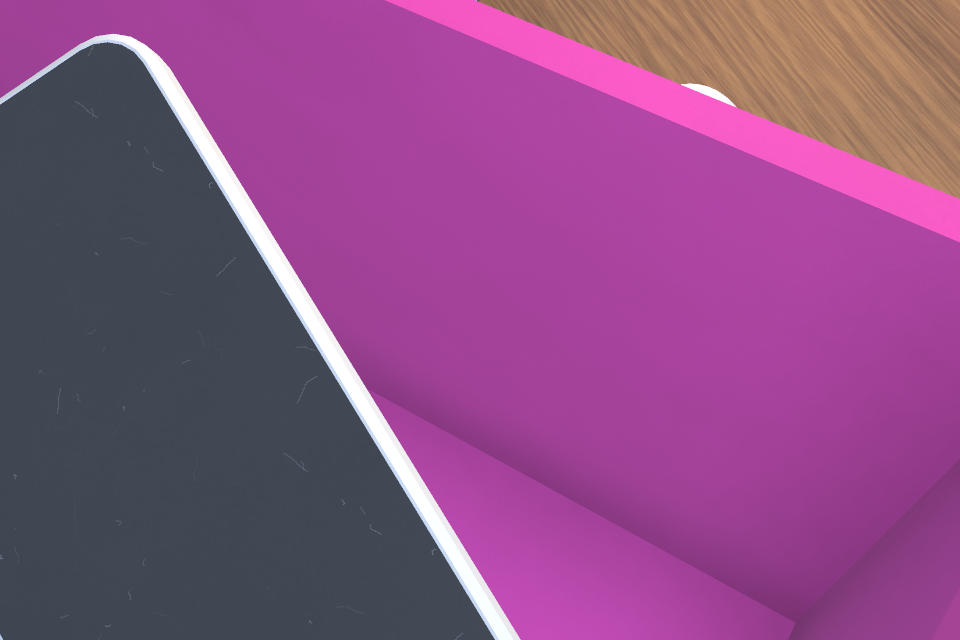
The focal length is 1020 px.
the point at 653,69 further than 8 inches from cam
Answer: yes
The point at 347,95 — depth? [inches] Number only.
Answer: 7.7
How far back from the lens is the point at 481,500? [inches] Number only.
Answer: 11.8
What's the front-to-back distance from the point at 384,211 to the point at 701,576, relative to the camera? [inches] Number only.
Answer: 2.5
